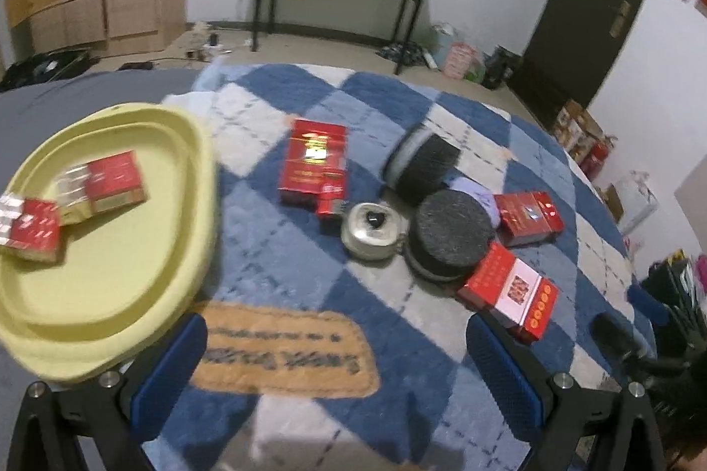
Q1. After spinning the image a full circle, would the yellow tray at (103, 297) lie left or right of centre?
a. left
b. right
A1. a.

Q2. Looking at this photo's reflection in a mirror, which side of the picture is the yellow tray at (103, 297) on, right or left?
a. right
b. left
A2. a.

